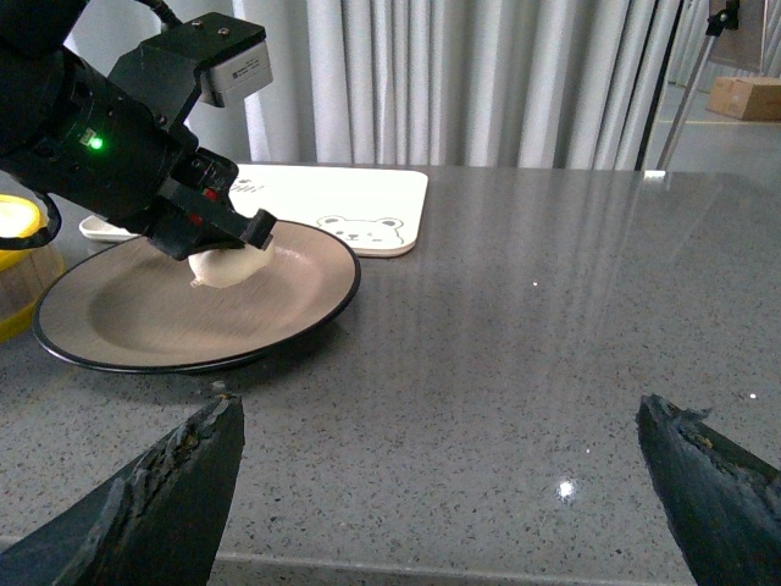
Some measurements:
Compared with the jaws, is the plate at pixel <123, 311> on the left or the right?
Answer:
For the plate at pixel <123, 311>, it's left.
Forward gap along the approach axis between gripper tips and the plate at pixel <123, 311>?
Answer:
Approx. 0.226 m.
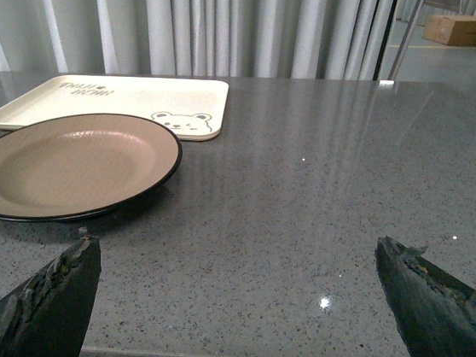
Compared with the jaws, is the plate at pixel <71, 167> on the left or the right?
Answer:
For the plate at pixel <71, 167>, it's left.
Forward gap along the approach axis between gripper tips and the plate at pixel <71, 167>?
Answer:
Approx. 0.260 m.
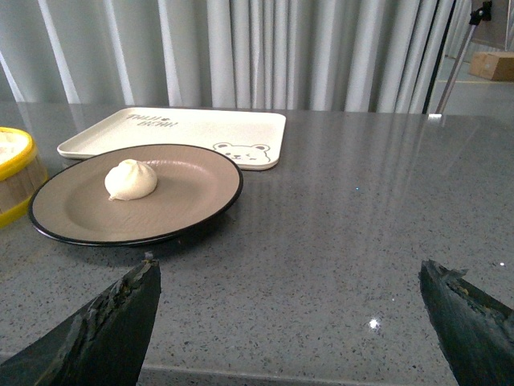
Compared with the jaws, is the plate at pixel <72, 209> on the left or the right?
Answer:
For the plate at pixel <72, 209>, it's left.
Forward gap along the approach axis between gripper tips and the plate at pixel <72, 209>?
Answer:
Approx. 0.210 m.
